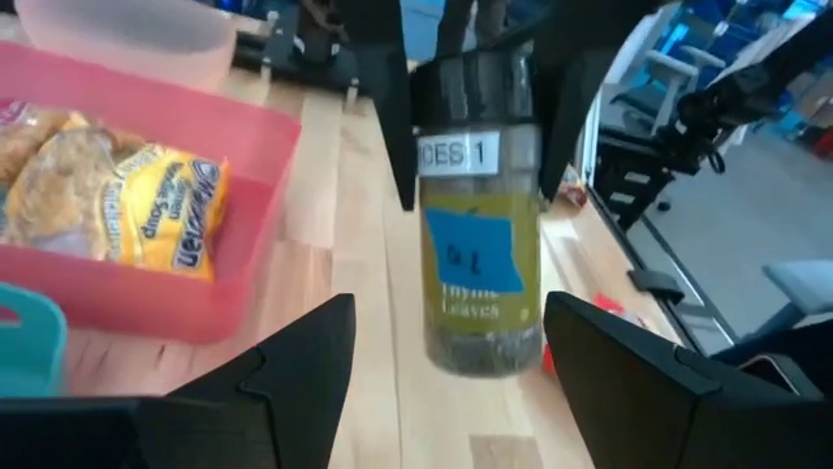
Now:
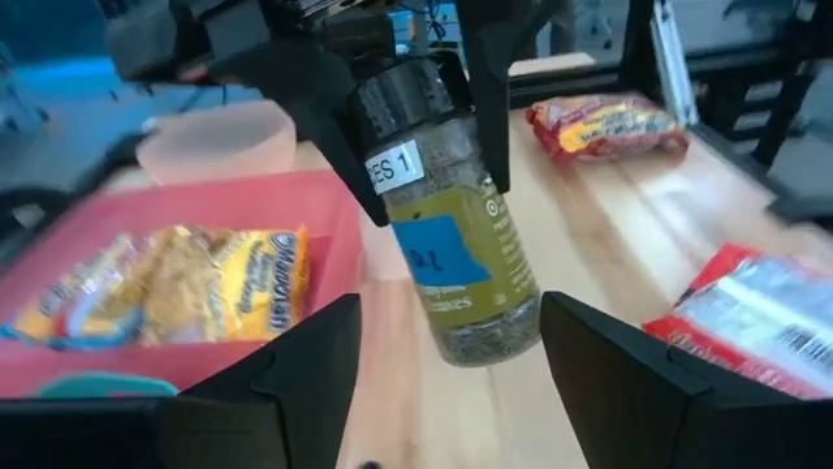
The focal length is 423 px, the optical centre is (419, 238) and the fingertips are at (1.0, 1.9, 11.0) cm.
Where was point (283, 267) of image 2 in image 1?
[200, 200]
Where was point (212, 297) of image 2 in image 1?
[108, 210]
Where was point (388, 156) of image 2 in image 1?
[462, 140]
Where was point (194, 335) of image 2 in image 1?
[76, 247]
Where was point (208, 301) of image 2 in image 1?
[102, 213]
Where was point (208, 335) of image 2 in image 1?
[96, 252]
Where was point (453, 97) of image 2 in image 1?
[533, 104]
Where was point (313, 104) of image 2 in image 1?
[390, 56]
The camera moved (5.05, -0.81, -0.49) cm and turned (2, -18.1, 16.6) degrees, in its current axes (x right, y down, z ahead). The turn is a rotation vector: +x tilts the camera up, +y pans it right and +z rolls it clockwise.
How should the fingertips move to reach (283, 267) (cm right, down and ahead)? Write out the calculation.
Match in image 1: (200, 200)
Lens distortion: small
Without the rotation = (200, 200) rotated by (-2, 18.1, -16.6) degrees = (349, 257)
Disparity in x = 349 - 283 = 66 px
Pixels from centre = 349 - 419 = -70 px
Depth = (focal length × move right - pixels from centre × move ahead) / disparity = (423 × 5.05 - (-70) × (-0.49)) / 66 = (2136.15 - 34.3) / 66 = 2101.85 / 66 = 31.8 cm
Right of the camera = (x - centre x) × depth / focal length = (283 - 419) × 31.8 / 423 = -10.2 cm
Down from the camera = (y - centre y) × depth / focal length = (267 - 238) × 31.8 / 423 = 2.2 cm
From the fingertips = (right, down, depth) - fingertips = (-10.2, 2.2, 31.8) - (1.0, 1.9, 11.0) = (-11.2, 0.3, 20.8) cm
Would the fingertips close on that exact spot? no
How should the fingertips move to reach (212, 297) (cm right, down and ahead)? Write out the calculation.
Match in image 1: (108, 210)
Lens distortion: small
Without the rotation = (108, 210) rotated by (-2, 18.1, -16.6) degrees = (284, 287)
Disparity in x = 284 - 212 = 72 px
Pixels from centre = 284 - 419 = -135 px
Depth = (focal length × move right - pixels from centre × move ahead) / disparity = (423 × 5.05 - (-135) × (-0.49)) / 72 = (2136.15 - 66.15) / 72 = 2070 / 72 = 28.8 cm
Right of the camera = (x - centre x) × depth / focal length = (212 - 419) × 28.8 / 423 = -14.1 cm
Down from the camera = (y - centre y) × depth / focal length = (297 - 238) × 28.8 / 423 = 4.0 cm
From the fingertips = (right, down, depth) - fingertips = (-14.1, 4.0, 28.8) - (1.0, 1.9, 11.0) = (-15.1, 2.1, 17.8) cm
Would the fingertips close on that exact spot? no
